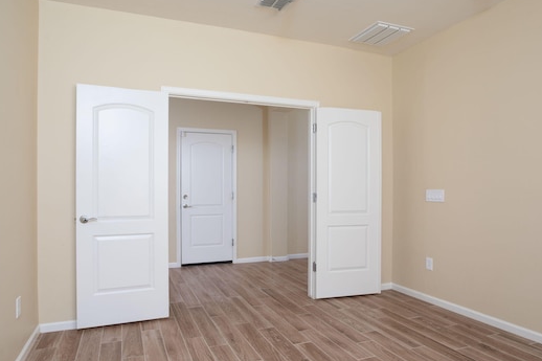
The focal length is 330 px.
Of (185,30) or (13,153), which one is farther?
(185,30)

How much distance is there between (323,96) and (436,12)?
1276 mm

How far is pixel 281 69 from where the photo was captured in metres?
3.65

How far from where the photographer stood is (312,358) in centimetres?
233

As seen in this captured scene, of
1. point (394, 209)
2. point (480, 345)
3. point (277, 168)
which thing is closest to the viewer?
point (480, 345)

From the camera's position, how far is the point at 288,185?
595 centimetres

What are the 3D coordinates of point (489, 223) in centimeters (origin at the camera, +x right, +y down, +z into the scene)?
(197, 40, 311)

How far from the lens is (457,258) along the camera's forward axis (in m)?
3.36

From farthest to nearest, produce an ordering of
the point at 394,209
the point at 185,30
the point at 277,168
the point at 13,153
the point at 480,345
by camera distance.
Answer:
the point at 277,168 > the point at 394,209 > the point at 185,30 > the point at 480,345 > the point at 13,153

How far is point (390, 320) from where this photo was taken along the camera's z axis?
309 centimetres

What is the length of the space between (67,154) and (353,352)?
286 centimetres

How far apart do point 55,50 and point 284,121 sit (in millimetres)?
3757

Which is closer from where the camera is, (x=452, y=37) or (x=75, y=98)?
(x=75, y=98)

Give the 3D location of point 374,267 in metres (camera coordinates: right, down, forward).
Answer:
(1.18, 1.01, 3.85)

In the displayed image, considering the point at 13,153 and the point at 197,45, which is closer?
the point at 13,153

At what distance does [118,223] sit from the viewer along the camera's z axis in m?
2.81

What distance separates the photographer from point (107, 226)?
2.76 metres

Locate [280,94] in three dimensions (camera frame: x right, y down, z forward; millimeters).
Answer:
(98, -931, 3622)

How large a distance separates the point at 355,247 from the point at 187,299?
6.47 feet

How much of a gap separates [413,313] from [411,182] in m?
1.45

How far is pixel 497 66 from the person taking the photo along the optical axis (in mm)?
3095

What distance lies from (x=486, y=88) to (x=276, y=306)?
2.89 meters

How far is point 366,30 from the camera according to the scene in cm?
352
